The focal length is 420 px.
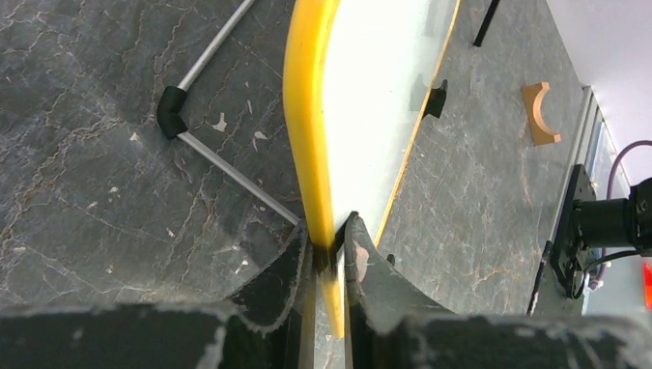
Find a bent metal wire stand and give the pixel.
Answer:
(217,42)

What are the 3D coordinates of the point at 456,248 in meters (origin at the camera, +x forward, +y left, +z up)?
(0.362, -0.113, -0.056)

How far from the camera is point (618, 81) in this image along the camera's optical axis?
2.260 feet

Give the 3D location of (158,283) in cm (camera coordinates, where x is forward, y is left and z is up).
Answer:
(19.3, 7.7, -4.5)

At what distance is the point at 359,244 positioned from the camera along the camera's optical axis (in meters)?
0.113

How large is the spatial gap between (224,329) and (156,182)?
7.13 inches

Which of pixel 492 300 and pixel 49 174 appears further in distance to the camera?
pixel 492 300

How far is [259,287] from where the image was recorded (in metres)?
0.087

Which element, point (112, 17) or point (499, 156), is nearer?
point (112, 17)

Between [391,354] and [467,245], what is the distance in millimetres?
367

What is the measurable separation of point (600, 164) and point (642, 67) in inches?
6.61

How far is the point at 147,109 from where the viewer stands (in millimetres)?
200

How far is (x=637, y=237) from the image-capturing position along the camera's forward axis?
18.82 inches

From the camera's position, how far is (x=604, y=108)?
733 millimetres

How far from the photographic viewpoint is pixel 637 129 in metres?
0.731

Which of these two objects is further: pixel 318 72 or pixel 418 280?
pixel 418 280

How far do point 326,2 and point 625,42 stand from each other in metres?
0.773

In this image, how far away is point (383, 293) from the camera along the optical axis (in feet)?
0.271
